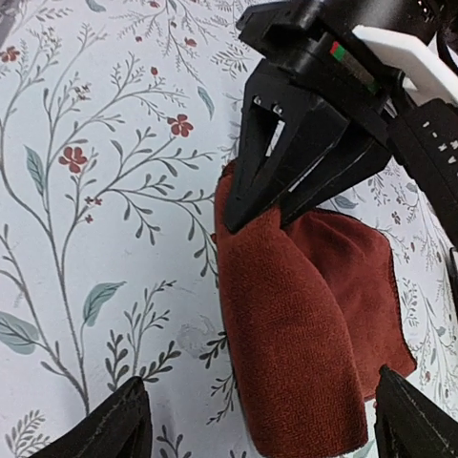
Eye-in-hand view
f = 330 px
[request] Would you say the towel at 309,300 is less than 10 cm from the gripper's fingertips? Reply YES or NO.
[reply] YES
